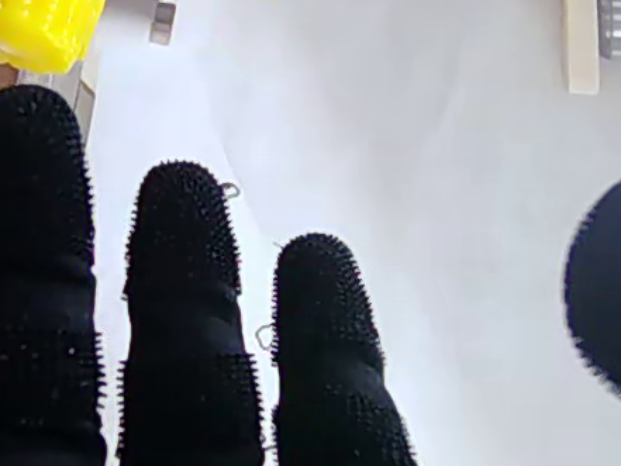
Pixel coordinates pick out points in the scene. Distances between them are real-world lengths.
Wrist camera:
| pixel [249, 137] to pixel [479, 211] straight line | 0.206 meters |
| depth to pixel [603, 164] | 0.693 meters |
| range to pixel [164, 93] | 0.684 meters |
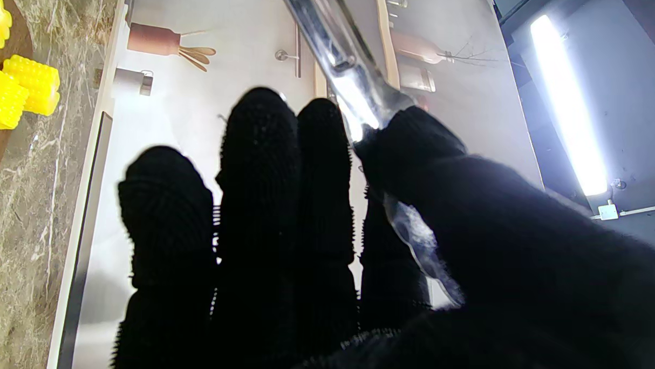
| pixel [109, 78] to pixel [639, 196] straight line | 2.361 meters |
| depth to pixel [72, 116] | 0.411 meters |
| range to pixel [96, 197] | 0.512 meters |
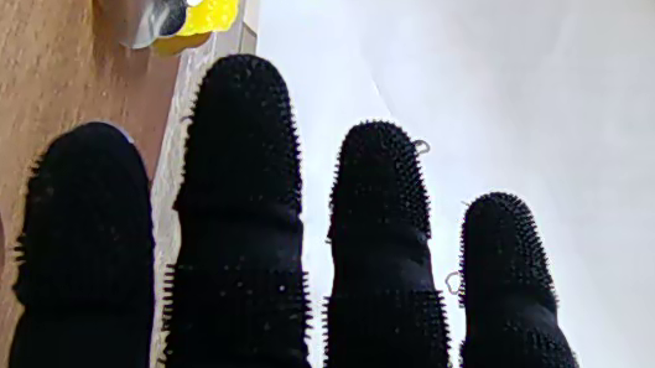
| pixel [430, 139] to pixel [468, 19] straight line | 0.136 meters |
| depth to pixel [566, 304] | 0.605 meters |
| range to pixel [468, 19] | 0.688 meters |
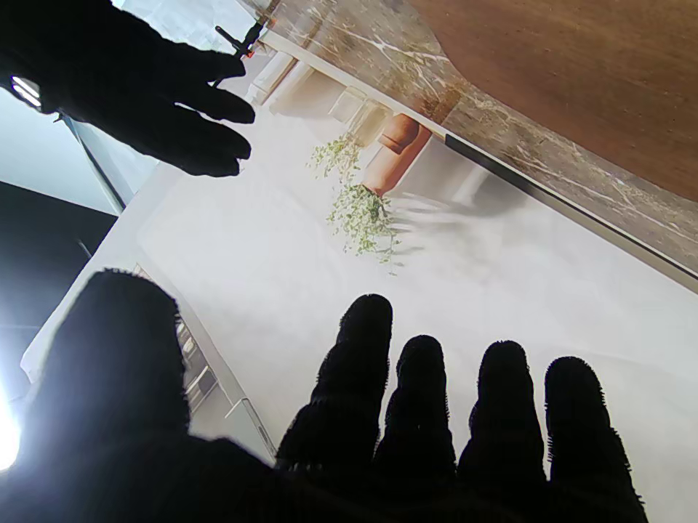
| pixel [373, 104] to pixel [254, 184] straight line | 0.334 meters |
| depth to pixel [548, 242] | 0.574 meters |
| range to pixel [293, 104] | 0.984 meters |
